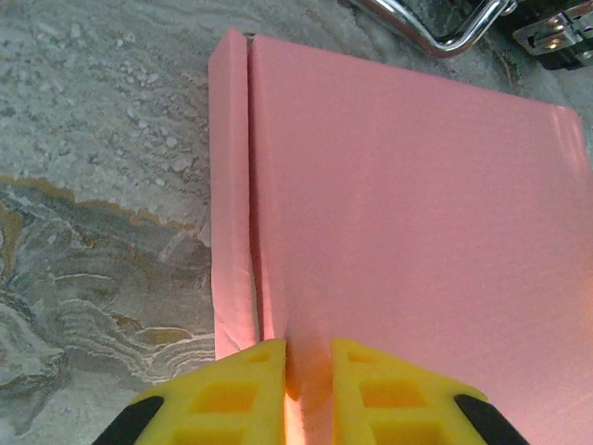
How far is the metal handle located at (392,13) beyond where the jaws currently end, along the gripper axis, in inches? I'd say 4.1 in.
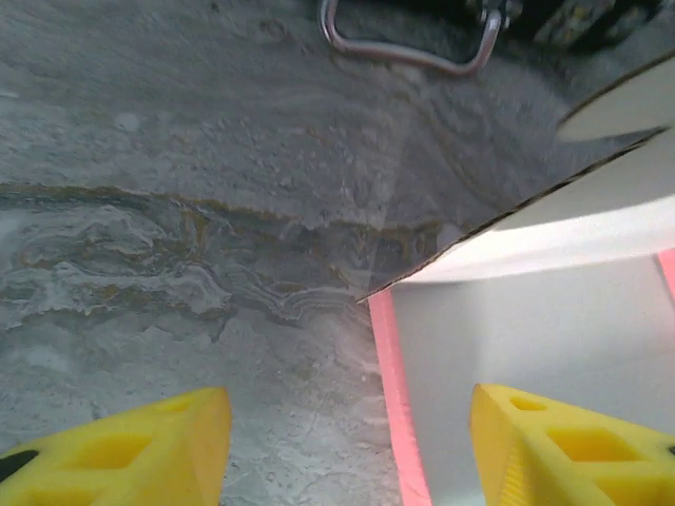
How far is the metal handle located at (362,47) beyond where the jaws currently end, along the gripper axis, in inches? I'd say 7.7 in.
